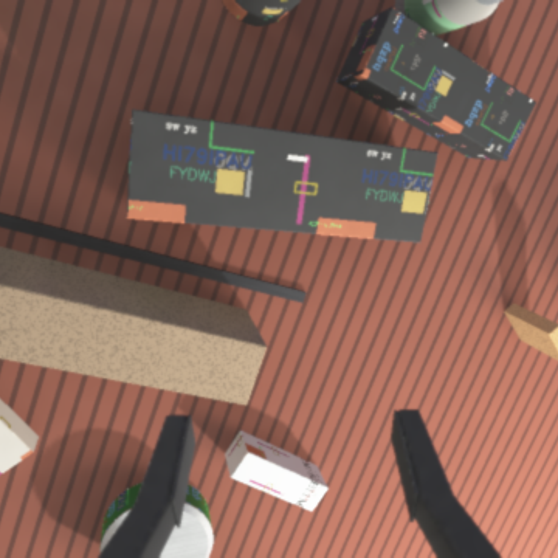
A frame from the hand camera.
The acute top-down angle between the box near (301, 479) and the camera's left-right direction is 34 deg.
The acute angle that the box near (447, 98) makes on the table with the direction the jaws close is 27 deg.
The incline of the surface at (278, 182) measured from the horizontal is 0 deg.
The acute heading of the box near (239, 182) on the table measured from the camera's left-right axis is 7 deg.
